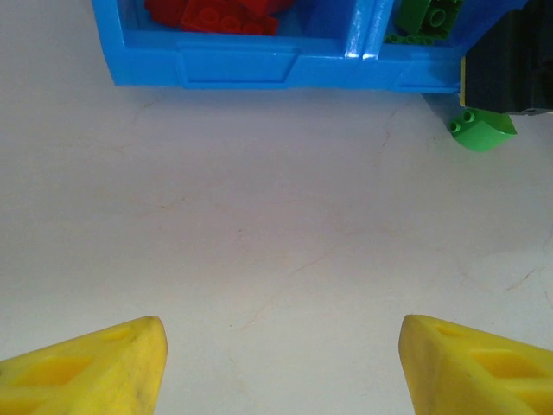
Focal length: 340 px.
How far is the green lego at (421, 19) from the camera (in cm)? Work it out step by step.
Real span ≈ 4.8 cm
Endpoints: (396, 19), (455, 19)
Span in the image = 455 − 396 = 59 px
Distance from the camera = focal length × real span / span in the image = 340 × 4.8 / 59 = 27.7 cm
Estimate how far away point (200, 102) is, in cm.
24.7
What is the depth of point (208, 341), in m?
0.20
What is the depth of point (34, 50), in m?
0.23
